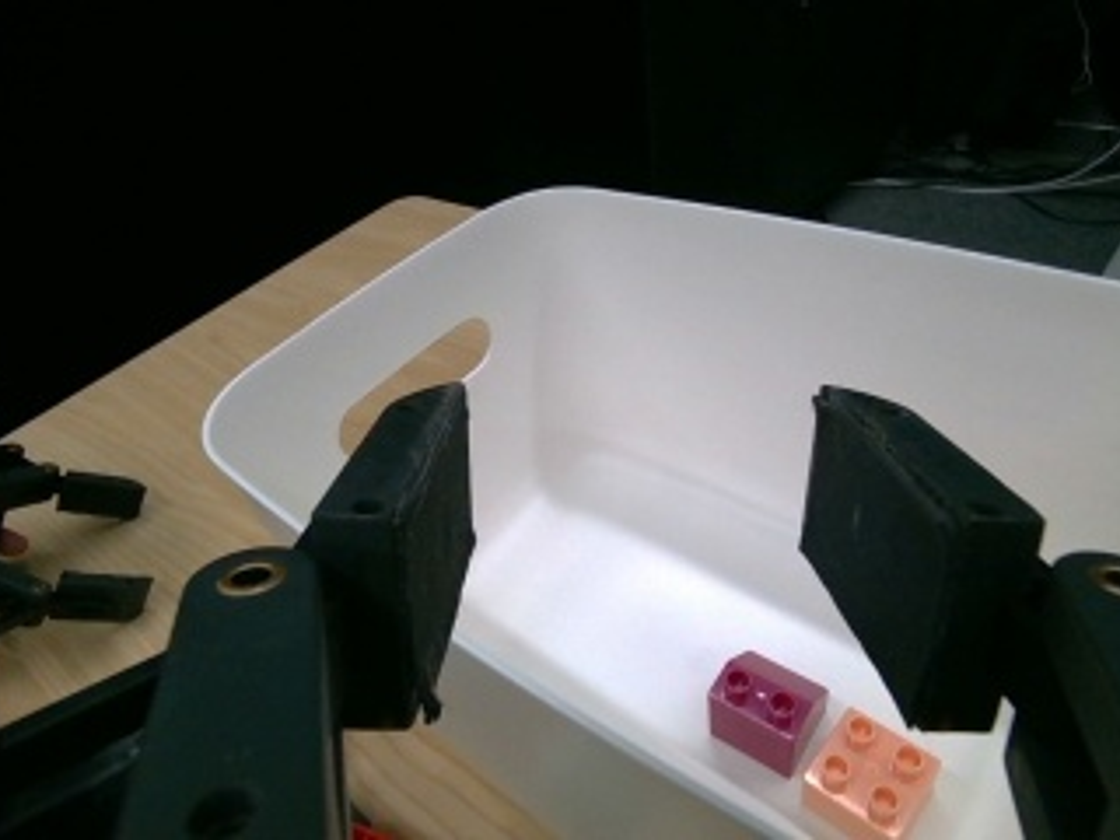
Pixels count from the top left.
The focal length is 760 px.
From the image, the width of the magenta block is estimated at 3.4 cm.
